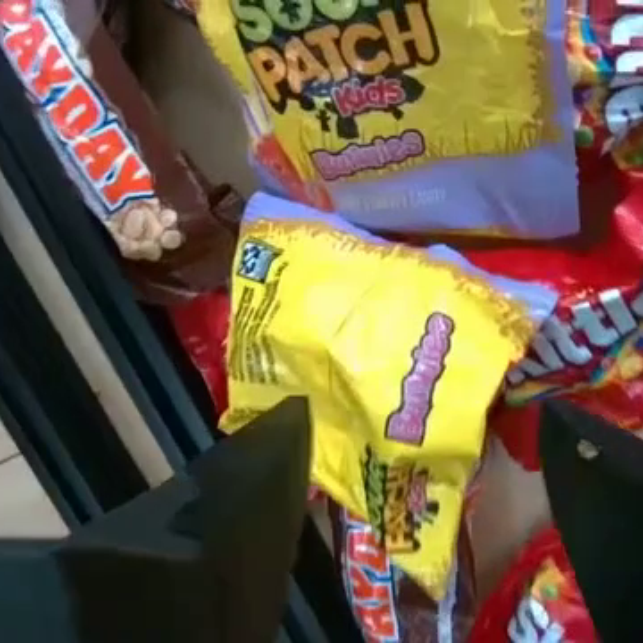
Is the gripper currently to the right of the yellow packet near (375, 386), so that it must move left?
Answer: yes
